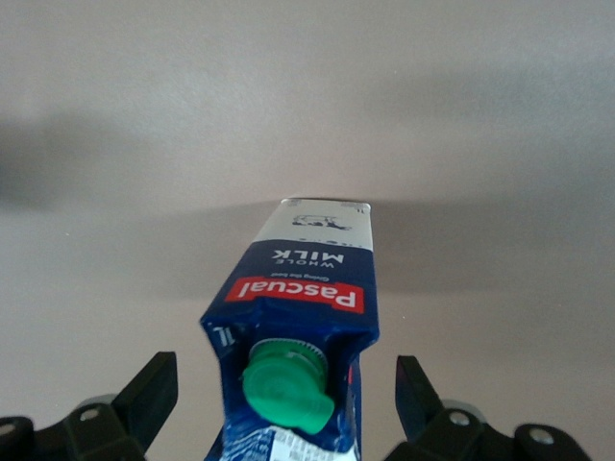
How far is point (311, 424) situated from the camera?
0.13 metres

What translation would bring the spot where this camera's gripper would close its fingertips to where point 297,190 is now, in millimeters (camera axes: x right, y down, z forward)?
(-1, -99, 146)

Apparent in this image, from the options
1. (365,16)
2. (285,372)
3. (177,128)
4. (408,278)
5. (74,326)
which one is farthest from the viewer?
(74,326)

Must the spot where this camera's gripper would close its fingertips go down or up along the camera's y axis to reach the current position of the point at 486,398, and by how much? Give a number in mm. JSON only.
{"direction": "down", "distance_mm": 98}

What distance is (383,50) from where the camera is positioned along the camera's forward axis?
0.27m

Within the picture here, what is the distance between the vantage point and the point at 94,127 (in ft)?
1.01

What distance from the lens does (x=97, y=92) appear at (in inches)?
11.78

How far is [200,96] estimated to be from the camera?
293 millimetres

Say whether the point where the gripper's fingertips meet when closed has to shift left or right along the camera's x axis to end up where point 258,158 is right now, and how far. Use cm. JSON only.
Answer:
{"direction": "left", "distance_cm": 3.3}

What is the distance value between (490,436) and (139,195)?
0.31 meters

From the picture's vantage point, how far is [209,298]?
0.35 meters

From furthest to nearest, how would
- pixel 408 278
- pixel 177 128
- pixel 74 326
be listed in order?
pixel 74 326
pixel 408 278
pixel 177 128

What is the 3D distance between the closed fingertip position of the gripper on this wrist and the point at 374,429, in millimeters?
276

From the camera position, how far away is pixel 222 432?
157 millimetres

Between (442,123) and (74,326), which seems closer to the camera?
(442,123)

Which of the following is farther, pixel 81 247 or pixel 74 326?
pixel 74 326

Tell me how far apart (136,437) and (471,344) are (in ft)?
1.00

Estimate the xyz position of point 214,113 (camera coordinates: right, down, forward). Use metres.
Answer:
(-0.076, -0.096, 0.296)

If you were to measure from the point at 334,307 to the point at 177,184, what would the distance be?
0.741 feet

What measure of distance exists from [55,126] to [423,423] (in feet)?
1.16

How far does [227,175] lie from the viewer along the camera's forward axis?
31.2 cm

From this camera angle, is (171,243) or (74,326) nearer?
(171,243)

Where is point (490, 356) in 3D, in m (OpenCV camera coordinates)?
(0.168, 0.114, 0.346)

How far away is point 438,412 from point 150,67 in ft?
1.00

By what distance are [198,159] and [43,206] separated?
158 millimetres

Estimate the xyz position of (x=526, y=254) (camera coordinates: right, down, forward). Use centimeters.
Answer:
(18.1, 1.6, 31.0)

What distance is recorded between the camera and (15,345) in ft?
1.30
